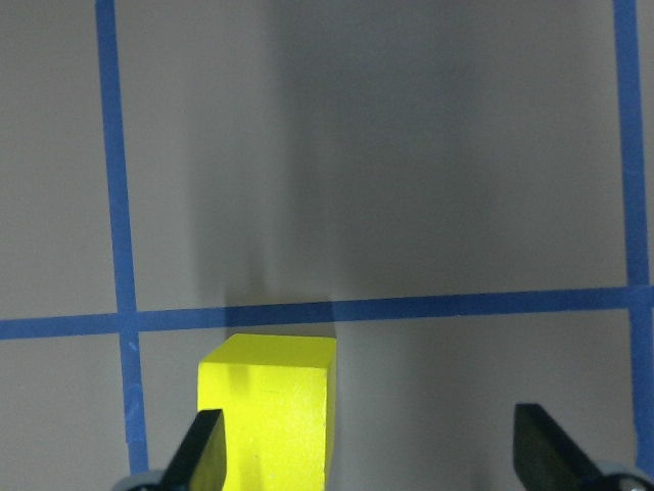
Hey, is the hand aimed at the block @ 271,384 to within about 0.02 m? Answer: no
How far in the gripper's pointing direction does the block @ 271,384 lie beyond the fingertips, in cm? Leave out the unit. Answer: 1.7
